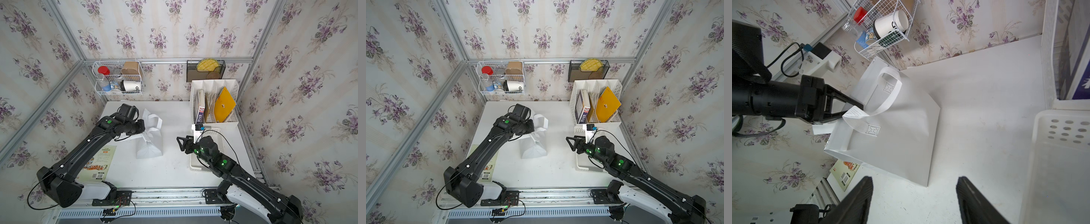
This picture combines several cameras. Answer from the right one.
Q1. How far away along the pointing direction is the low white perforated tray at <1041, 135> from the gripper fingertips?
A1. 13.1 centimeters

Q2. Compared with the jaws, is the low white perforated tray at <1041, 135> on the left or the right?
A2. right

